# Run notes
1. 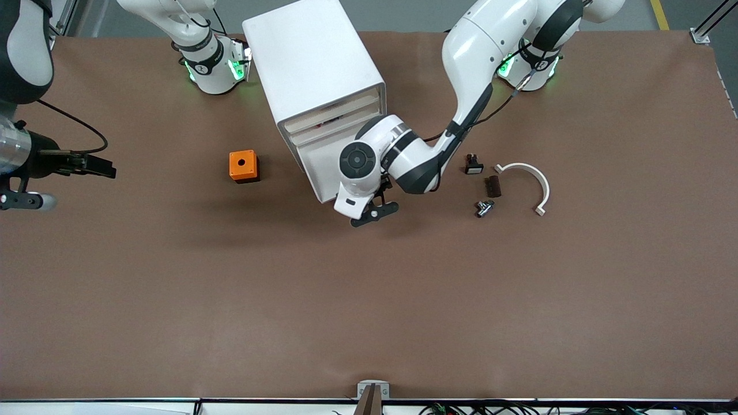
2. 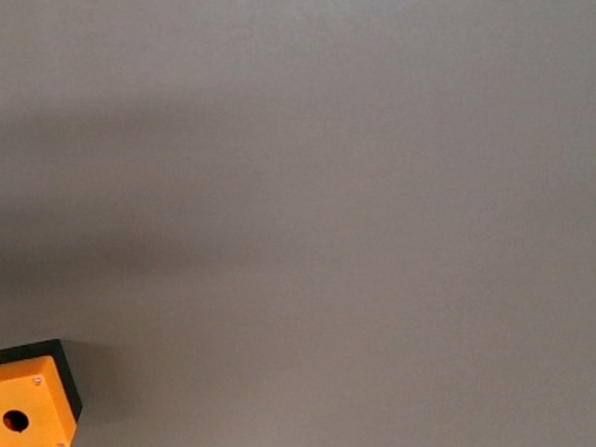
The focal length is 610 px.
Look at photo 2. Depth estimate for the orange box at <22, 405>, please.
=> 0.475 metres.
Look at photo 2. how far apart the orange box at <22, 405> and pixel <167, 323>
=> 0.140 metres.
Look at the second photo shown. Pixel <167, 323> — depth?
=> 0.536 metres.
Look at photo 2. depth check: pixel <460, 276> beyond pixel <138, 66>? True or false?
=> True.
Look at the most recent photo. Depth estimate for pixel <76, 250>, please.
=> 0.504 metres.
